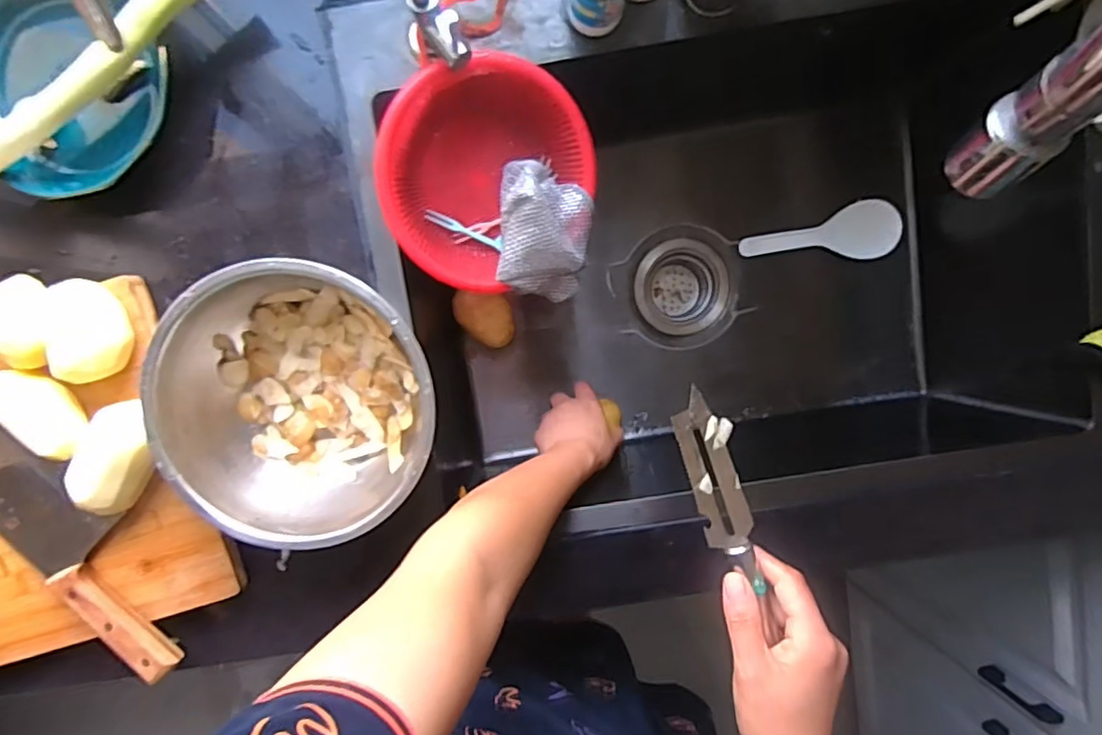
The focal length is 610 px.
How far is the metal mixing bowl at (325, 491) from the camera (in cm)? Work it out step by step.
Endpoints: (141, 404), (436, 404)
True span: about 22.5 cm
Span in the image = 436 - 141 = 295 px
Distance from the camera = focal length * true span / span in the image = 610 * 22.5 / 295 = 46.5 cm
